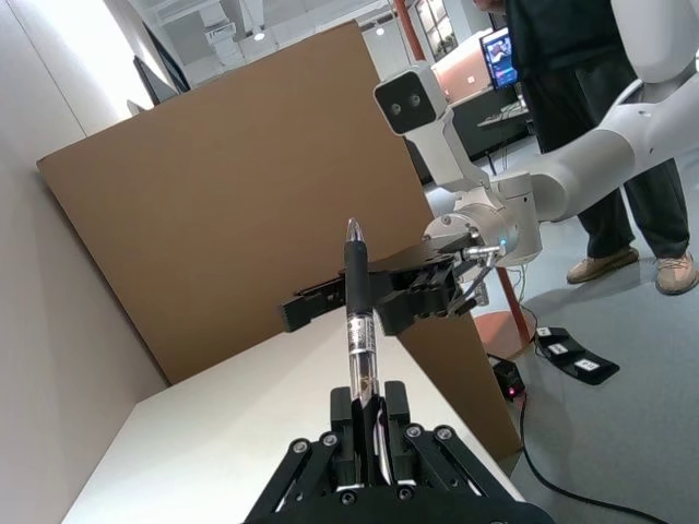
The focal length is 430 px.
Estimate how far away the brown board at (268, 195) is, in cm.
91.9
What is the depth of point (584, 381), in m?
1.390
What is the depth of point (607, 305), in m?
1.785
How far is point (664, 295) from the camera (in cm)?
169.6
